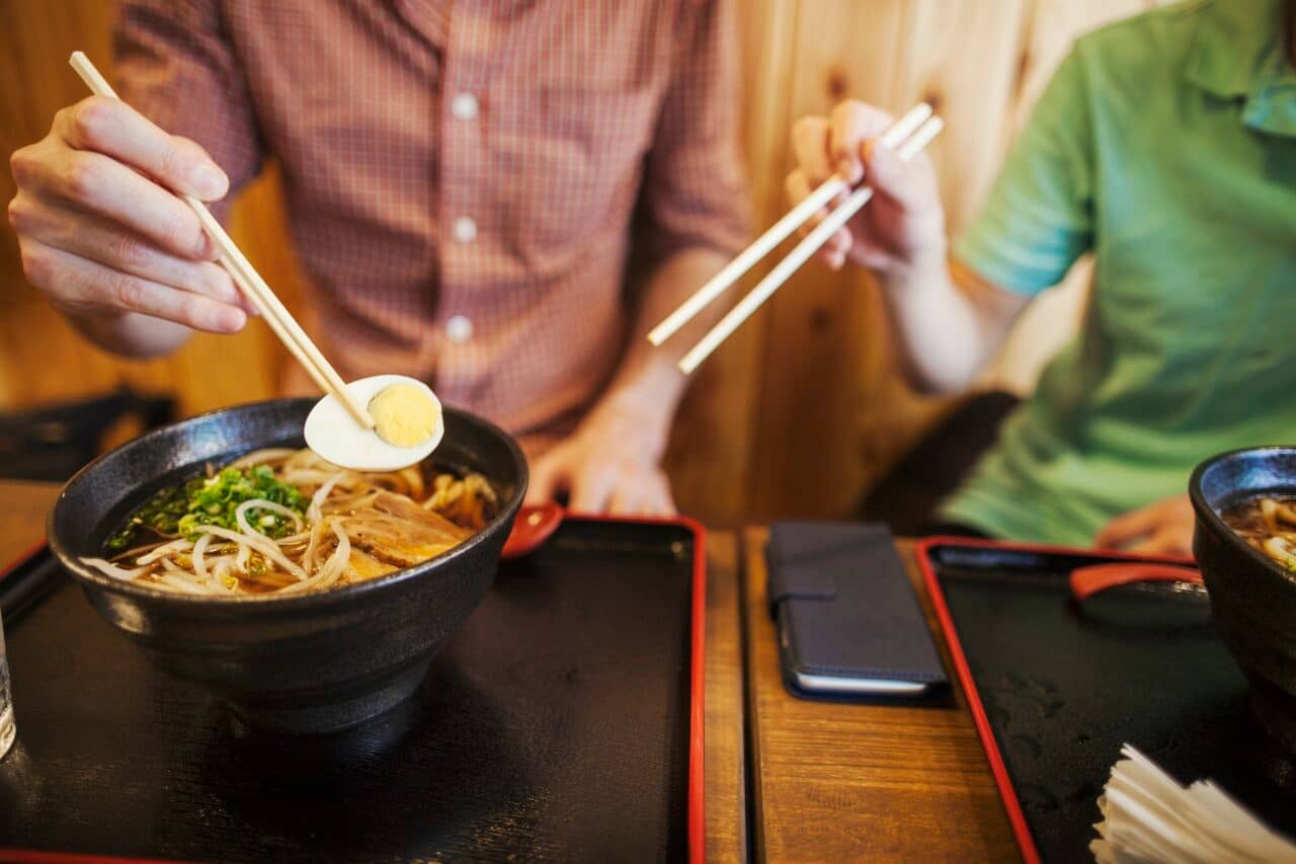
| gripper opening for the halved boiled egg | 0.04 metres. |
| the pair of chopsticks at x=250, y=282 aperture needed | 0.01 metres. |
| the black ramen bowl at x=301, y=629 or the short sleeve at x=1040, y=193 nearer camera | The black ramen bowl. |
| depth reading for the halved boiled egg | 0.47 metres. |
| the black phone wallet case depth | 0.51 metres. |
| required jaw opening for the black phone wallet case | 0.07 metres. |
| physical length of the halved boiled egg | 0.06 metres. |
